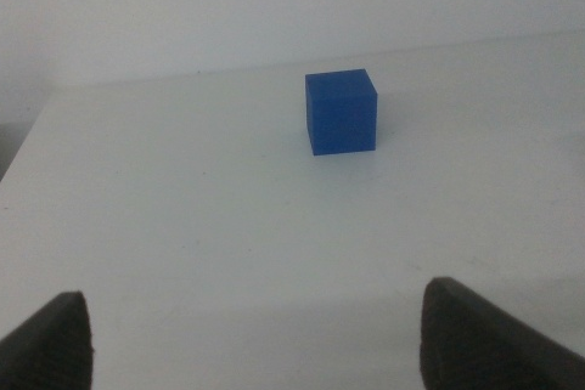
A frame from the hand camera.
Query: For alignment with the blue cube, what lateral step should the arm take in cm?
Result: 7.3 cm to the right
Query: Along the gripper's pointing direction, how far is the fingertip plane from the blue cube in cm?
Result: 32.2 cm
